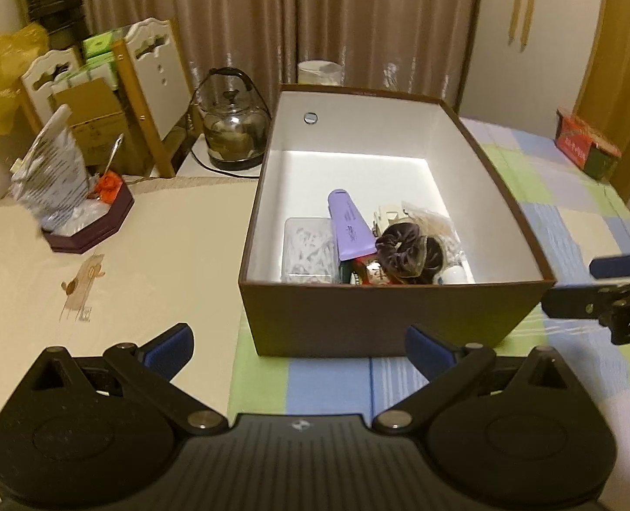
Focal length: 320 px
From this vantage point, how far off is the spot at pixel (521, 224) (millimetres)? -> 259 millimeters
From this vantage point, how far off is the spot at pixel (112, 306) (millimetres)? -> 604 millimeters
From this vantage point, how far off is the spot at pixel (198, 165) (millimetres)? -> 1042 millimeters
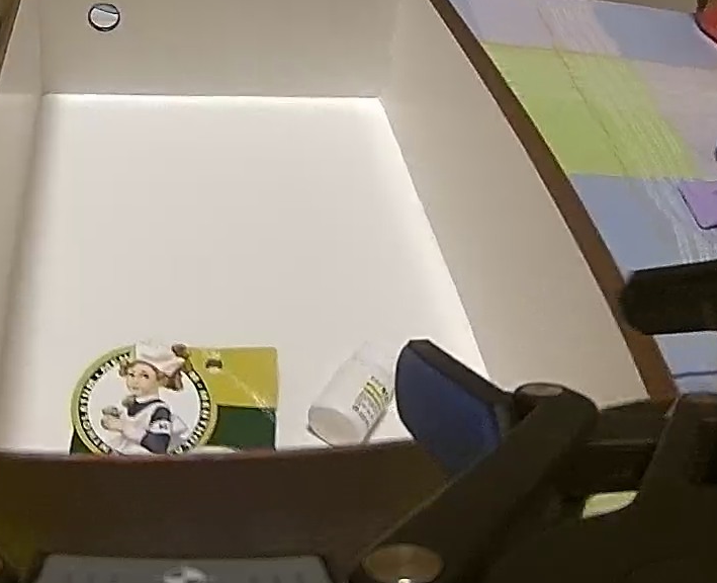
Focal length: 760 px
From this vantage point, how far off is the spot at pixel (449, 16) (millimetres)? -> 411 millimeters
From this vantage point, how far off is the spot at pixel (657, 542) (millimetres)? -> 69 millimeters
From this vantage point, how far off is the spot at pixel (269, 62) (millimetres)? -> 482 millimeters
